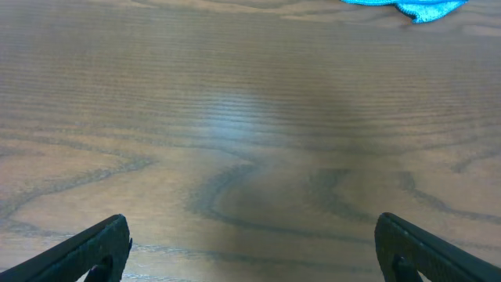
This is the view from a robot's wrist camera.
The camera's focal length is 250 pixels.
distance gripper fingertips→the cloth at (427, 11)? ~356 millimeters
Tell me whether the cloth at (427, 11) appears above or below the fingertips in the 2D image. above
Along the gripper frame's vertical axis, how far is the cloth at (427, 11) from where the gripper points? up 86 millimeters
